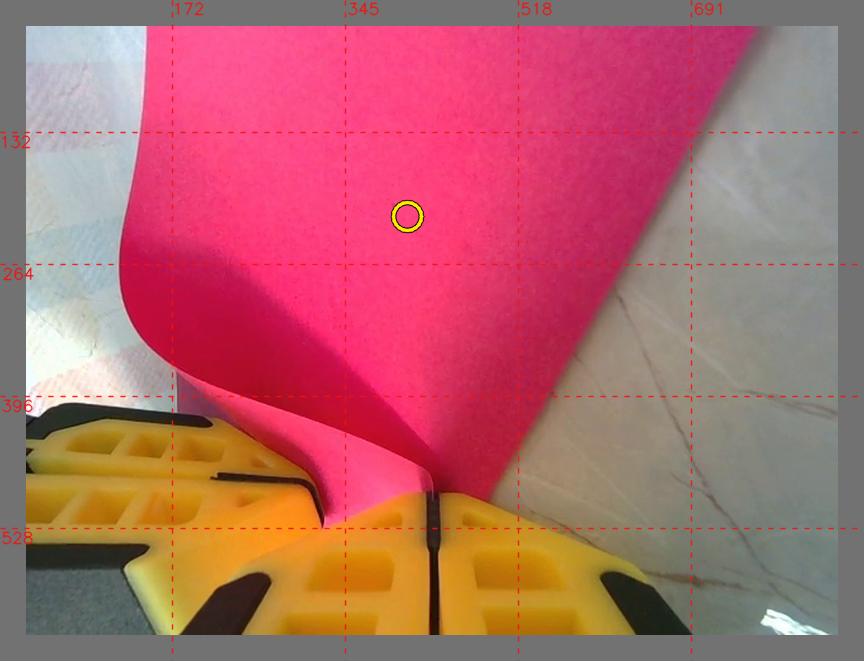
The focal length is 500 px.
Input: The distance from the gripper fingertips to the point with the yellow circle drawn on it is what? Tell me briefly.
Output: Looks like 6 cm.
